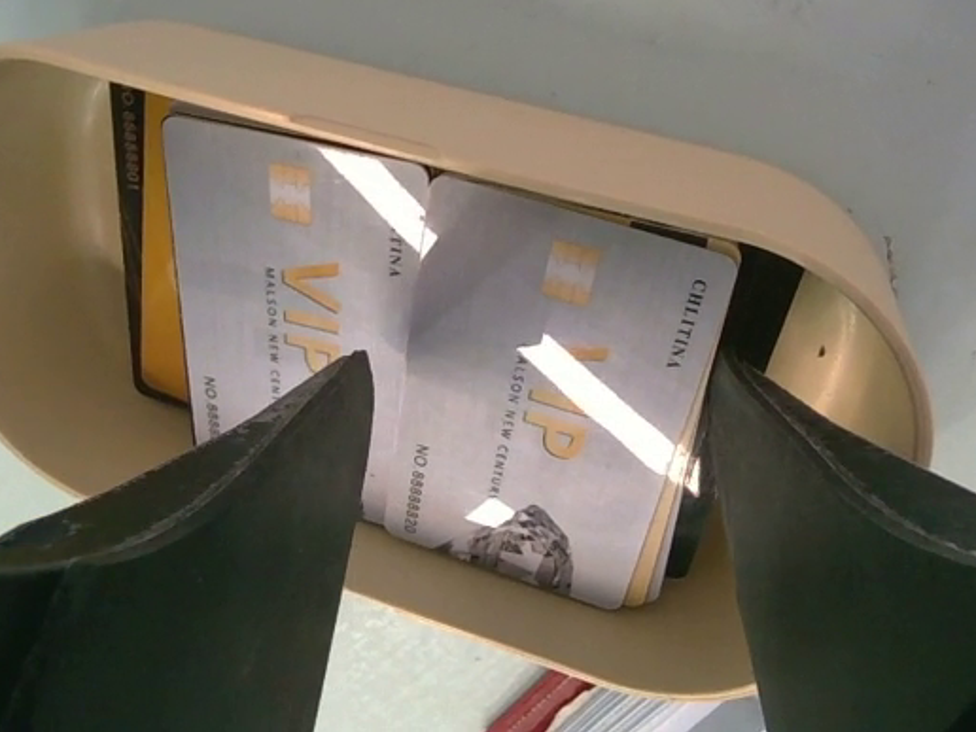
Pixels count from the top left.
Could you estimate how far the beige tray at (6,127) is from the camera? Answer in cm. Roughly is fine.
Answer: 17 centimetres
gripper has to go right for the beige tray at (6,127)?
Answer: nope
Can you tell me the distance from the gripper's fingers to the silvery card at (296,212)? Answer in cm. Roughly is fine.
Answer: 5 centimetres
